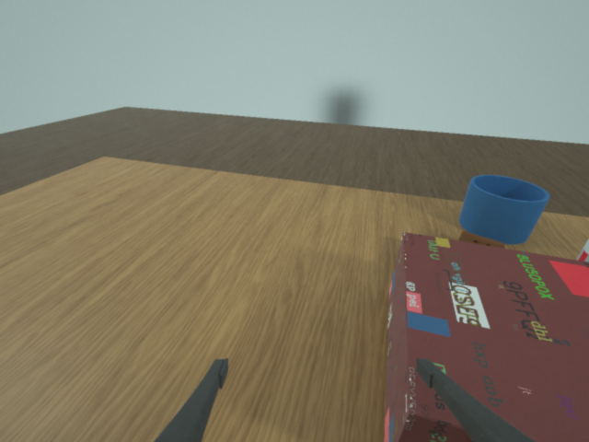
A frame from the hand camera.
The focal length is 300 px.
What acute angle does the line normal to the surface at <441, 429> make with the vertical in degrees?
90
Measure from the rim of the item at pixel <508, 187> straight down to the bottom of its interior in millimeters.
66
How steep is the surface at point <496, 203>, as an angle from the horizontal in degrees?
90
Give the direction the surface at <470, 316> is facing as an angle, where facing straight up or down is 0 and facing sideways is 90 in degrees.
0
